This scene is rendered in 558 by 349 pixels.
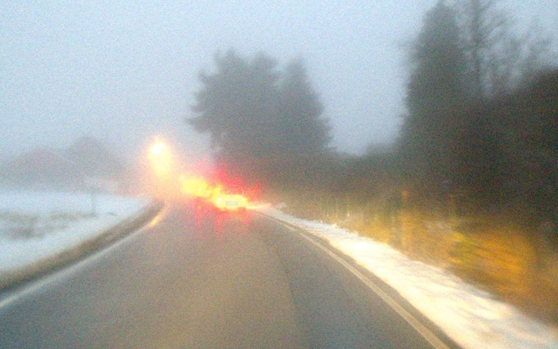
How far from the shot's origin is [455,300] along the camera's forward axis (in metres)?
6.91

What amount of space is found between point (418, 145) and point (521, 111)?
646 centimetres

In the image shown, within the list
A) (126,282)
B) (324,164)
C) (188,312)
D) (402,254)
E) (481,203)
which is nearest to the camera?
(188,312)

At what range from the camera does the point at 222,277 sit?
29.1 feet

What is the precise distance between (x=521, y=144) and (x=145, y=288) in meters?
5.36

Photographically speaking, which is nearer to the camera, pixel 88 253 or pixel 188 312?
pixel 188 312

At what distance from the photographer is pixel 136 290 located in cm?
792

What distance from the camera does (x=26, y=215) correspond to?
66.0ft

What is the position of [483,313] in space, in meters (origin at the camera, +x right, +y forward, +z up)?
(2.38, 6.45, -1.54)

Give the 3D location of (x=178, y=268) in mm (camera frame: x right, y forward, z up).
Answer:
(-1742, 9850, -1556)

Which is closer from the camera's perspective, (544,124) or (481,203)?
(544,124)

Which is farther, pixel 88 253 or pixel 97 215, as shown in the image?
pixel 97 215

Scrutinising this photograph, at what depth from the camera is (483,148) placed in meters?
8.29

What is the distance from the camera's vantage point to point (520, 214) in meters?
6.67

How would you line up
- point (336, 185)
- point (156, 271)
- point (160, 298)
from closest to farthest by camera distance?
point (160, 298), point (156, 271), point (336, 185)

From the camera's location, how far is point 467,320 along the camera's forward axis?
6126mm

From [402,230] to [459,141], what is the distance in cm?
346

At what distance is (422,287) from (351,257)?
3.42 metres

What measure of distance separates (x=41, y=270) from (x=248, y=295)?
434cm

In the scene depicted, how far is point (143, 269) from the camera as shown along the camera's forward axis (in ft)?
32.4

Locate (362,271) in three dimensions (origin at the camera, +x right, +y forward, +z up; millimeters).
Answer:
(1417, 9543, -1580)

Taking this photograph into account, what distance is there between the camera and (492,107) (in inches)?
316

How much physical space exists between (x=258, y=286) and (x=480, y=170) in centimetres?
362
